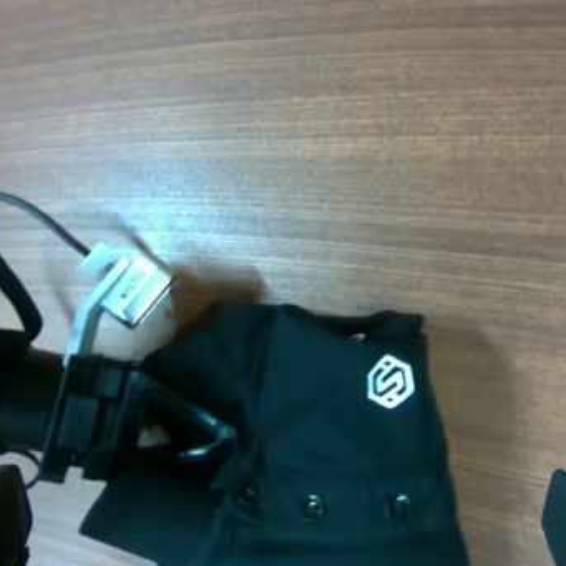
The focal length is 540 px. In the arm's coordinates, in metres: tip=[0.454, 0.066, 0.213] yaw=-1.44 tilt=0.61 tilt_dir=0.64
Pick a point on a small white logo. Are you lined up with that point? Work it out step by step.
Small white logo: pixel (390, 379)
Spot straight below the gripper: (418, 403)
Offset right in the picture: about -0.013 m
Offset up in the picture: about 0.012 m
Picture right, in the arm's axes = (cos(yaw), sin(yaw)) = (cos(-1.44), sin(-1.44)) = (0.130, -0.991)
Picture up, in the arm's axes = (-sin(yaw), cos(yaw)) = (0.991, 0.130)
Move = offset right * picture right + offset up * picture up = -0.013 * (0.130, -0.991) + 0.012 * (0.991, 0.130) = (0.010, 0.014) m
Goal = tip + move = (0.454, 0.066) + (0.010, 0.014) = (0.464, 0.080) m
Distance to move = sqrt(0.010^2 + 0.014^2) = 0.017 m
Lined up (within 0.02 m)? 0.017 < 0.02, so yes
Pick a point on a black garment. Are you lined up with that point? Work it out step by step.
Black garment: pixel (316, 517)
Spot straight below the gripper: (418, 403)
Offset right in the picture: about -0.046 m
Offset up in the picture: about -0.053 m
Picture right, in the arm's axes = (cos(yaw), sin(yaw)) = (cos(-1.44), sin(-1.44)) = (0.130, -0.991)
Picture up, in the arm's axes = (-sin(yaw), cos(yaw)) = (0.991, 0.130)
Move = offset right * picture right + offset up * picture up = -0.046 * (0.130, -0.991) + (-0.053) * (0.991, 0.130) = (-0.059, 0.039) m
Goal = tip + move = (0.454, 0.066) + (-0.059, 0.039) = (0.395, 0.105) m
Distance to move = sqrt((-0.059)^2 + 0.039^2) = 0.071 m
Lined up (within 0.02 m)? 0.071 >= 0.02, so no
